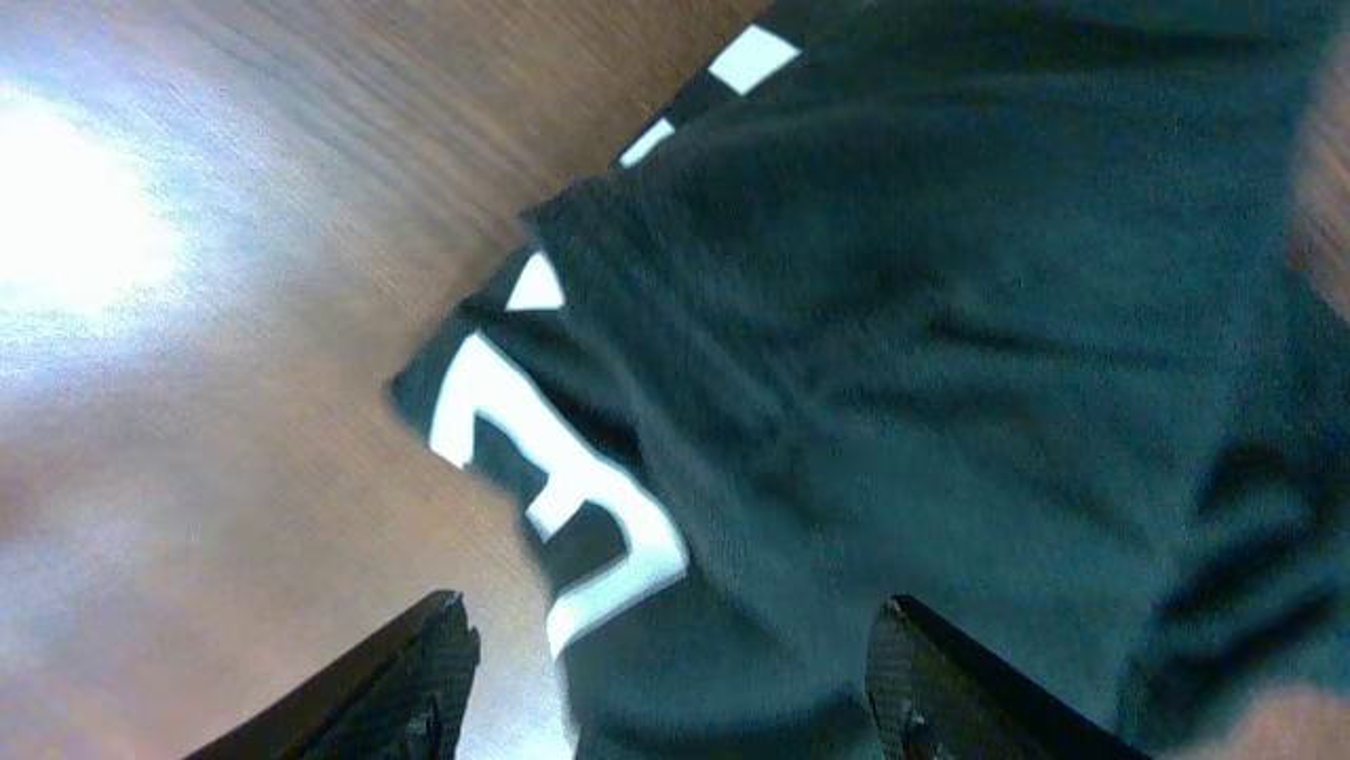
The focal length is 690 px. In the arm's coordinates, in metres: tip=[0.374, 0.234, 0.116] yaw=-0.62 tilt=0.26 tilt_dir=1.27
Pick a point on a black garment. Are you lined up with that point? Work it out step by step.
Black garment: at (943, 351)
Going straight down, the gripper lands at: (698, 452)
Error right in the image ~ 0.062 m
Error up in the image ~ 0.027 m
Image right, in the arm's axes = (cos(yaw), sin(yaw)) = (cos(-0.62), sin(-0.62)) = (0.814, -0.581)
Image up, in the arm's axes = (-sin(yaw), cos(yaw)) = (0.581, 0.814)
Move = error right * image right + error up * image up = 0.062 * (0.814, -0.581) + 0.027 * (0.581, 0.814) = (0.066, -0.014) m
Goal = tip + move = (0.374, 0.234) + (0.066, -0.014) = (0.440, 0.220) m
Distance to move = sqrt(0.066**2 + (-0.014)**2) = 0.067 m
Lined up (within 0.02 m)? 0.067 >= 0.02, so no
